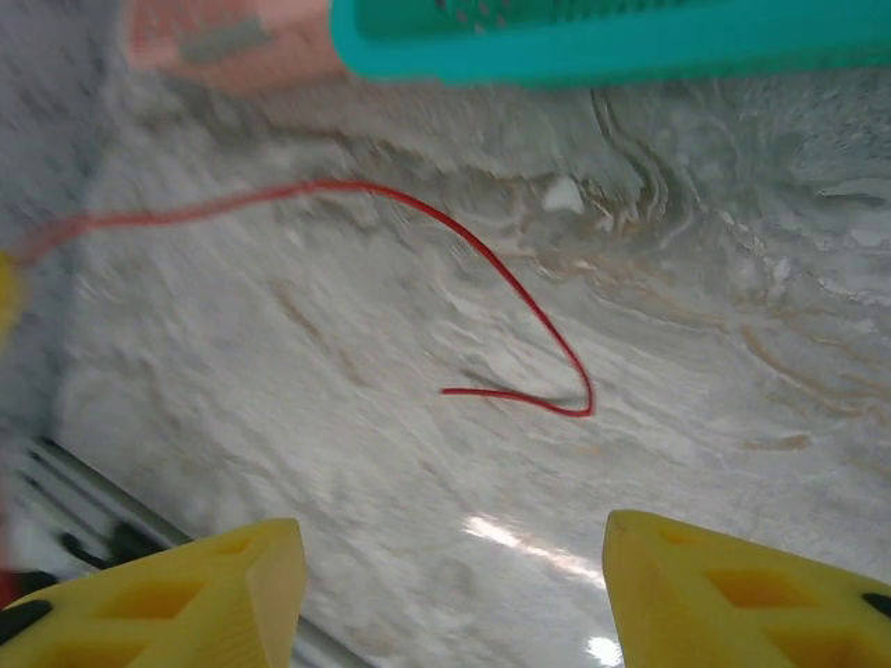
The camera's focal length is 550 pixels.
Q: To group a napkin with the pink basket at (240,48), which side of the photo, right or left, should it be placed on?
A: left
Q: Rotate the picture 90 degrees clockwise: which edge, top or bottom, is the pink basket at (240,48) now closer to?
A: top
